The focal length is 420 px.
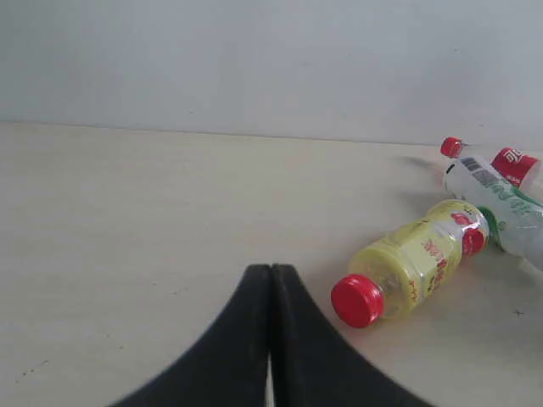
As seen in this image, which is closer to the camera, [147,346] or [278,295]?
[278,295]

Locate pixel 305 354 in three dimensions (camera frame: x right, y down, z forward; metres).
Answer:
(0.006, 0.030, 0.073)

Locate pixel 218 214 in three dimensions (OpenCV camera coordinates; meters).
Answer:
(-0.060, 0.035, 0.484)

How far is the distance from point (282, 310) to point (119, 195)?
0.448 m

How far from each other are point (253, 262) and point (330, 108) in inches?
13.69

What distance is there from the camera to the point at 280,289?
0.326ft

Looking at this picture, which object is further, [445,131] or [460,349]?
[445,131]

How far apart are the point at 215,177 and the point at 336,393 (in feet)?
1.660

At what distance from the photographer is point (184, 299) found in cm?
36.7

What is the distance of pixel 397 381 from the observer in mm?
318

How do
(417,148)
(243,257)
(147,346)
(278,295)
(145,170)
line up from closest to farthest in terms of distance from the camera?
(278,295), (147,346), (243,257), (145,170), (417,148)

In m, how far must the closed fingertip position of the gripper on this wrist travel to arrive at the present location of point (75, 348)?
0.263

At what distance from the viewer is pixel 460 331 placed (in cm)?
36.7

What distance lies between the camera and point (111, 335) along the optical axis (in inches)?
12.96

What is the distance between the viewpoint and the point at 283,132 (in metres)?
0.698

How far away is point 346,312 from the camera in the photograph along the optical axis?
33.8 centimetres

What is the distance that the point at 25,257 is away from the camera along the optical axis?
15.58 inches

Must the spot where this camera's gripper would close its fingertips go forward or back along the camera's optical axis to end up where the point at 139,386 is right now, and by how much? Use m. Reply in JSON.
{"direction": "forward", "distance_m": 0.176}

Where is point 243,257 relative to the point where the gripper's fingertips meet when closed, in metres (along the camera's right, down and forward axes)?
(-0.029, 0.042, 0.304)

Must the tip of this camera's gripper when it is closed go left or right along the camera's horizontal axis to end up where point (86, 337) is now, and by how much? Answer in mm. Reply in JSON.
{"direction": "left", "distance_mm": 143}

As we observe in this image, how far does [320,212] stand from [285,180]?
0.083m

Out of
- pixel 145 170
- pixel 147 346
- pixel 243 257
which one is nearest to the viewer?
pixel 147 346

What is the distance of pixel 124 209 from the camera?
475mm

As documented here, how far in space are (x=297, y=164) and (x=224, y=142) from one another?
12.6 centimetres

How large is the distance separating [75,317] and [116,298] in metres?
0.035

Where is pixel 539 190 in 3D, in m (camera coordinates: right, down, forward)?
(0.392, 0.008, 0.614)
